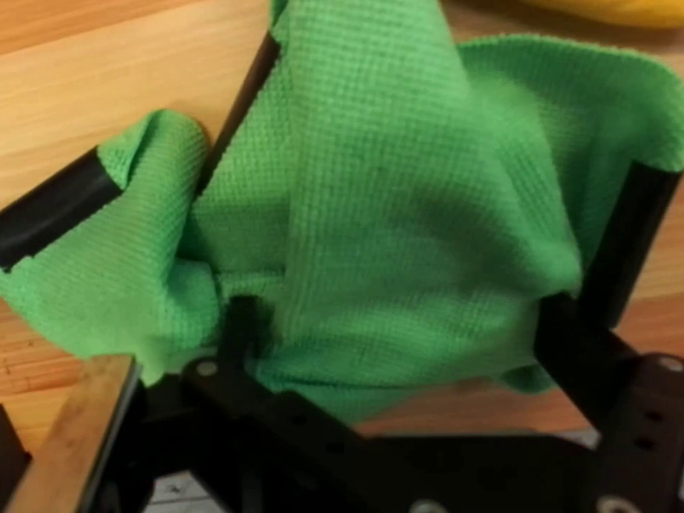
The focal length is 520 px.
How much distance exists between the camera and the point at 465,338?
155 mm

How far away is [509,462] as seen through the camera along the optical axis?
0.09 m

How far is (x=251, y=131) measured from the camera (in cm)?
14.0

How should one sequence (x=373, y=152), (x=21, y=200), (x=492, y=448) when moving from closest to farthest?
(x=492, y=448) < (x=373, y=152) < (x=21, y=200)

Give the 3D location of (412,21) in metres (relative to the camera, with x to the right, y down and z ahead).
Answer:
(0.015, -0.051, 0.114)

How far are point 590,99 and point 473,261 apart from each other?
0.05 m

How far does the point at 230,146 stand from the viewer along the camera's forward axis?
0.14 m

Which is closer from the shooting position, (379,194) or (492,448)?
(492,448)

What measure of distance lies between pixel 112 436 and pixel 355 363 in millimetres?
79

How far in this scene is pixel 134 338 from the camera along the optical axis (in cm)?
15.3

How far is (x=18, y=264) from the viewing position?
0.16 meters

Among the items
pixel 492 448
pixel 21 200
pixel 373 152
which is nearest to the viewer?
pixel 492 448

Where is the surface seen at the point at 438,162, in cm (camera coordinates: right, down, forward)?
(2.2, -2.2, 12.4)

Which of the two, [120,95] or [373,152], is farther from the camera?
[120,95]

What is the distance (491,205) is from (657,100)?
0.04 metres

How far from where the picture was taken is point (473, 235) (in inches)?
5.37

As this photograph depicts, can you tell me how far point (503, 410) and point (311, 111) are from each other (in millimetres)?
124

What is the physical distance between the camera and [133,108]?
0.17 metres

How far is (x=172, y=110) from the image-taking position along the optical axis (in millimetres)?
165

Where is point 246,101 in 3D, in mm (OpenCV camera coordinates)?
(-26, -42, 139)

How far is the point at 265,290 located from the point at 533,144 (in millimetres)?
85

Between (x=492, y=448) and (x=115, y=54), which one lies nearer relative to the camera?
(x=492, y=448)

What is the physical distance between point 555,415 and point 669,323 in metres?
0.05
